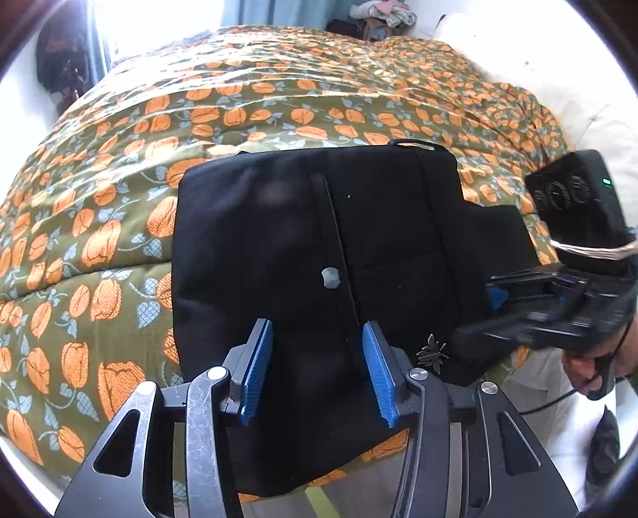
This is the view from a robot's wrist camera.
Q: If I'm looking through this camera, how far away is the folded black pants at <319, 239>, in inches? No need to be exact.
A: 6
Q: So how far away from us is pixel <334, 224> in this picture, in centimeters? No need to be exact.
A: 16
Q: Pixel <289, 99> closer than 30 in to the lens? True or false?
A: True.
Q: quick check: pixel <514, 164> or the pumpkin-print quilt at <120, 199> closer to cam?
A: pumpkin-print quilt at <120, 199>
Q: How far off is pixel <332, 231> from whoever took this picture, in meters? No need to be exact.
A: 0.16
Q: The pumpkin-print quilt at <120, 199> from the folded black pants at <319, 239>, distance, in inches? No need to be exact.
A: 9
